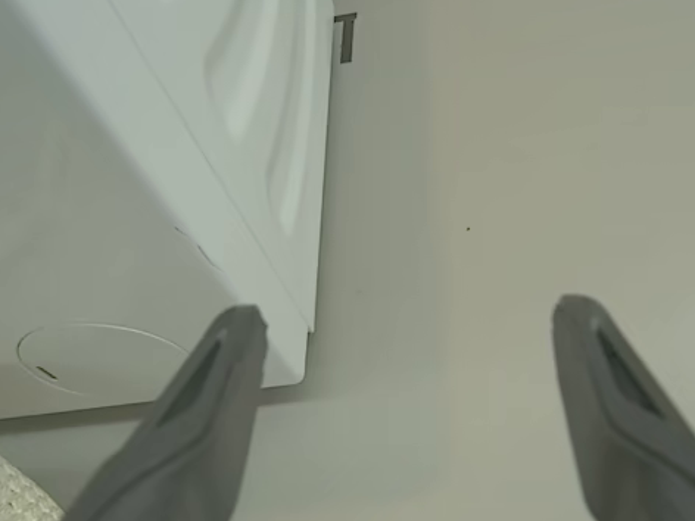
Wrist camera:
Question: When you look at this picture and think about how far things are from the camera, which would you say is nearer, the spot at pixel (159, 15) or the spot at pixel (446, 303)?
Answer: The spot at pixel (159, 15).

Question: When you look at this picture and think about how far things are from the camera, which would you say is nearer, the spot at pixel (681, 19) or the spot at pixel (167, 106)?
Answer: The spot at pixel (167, 106).

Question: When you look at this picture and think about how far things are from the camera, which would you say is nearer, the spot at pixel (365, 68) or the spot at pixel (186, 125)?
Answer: The spot at pixel (186, 125).

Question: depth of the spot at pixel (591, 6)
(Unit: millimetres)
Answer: 657 mm.

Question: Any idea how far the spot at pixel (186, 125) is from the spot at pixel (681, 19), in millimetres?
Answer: 479 mm.

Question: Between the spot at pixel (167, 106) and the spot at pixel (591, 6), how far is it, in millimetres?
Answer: 472 mm.

